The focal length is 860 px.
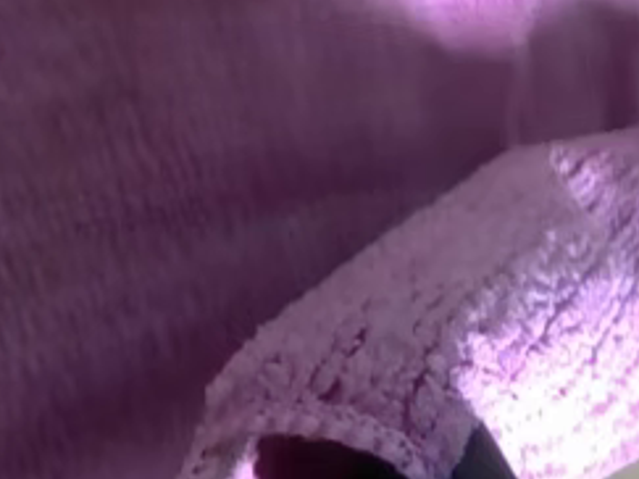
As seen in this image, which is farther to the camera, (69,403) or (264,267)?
(264,267)

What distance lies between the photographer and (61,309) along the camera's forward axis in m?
0.151

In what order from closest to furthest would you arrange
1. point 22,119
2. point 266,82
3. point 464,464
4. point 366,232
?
point 464,464 → point 22,119 → point 266,82 → point 366,232

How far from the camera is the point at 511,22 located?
22.4 cm

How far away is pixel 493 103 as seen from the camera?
0.226 m

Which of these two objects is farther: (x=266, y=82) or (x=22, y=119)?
(x=266, y=82)

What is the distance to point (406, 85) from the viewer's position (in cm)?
20.0

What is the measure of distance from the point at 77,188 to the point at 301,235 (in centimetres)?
5.4

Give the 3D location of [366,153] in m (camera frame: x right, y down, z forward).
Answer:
(0.011, -0.020, 0.195)

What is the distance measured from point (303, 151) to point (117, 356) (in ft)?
0.181

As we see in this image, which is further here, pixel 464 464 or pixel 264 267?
pixel 264 267

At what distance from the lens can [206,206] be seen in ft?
0.547

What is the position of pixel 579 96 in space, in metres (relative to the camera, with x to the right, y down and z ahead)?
(0.082, -0.045, 0.260)

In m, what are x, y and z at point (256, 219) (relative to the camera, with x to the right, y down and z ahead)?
(-0.012, -0.004, 0.176)

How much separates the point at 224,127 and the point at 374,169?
4.5 cm

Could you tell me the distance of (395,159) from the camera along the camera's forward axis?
20.3cm

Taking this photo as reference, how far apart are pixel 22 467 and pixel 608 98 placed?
20.9 cm

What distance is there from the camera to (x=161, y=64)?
152mm

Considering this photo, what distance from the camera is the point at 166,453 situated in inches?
6.68

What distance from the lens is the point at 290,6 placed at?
169 mm

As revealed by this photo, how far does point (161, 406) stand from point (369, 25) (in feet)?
0.295

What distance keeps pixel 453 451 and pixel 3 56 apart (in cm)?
9.2

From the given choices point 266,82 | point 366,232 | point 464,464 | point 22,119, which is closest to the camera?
point 464,464
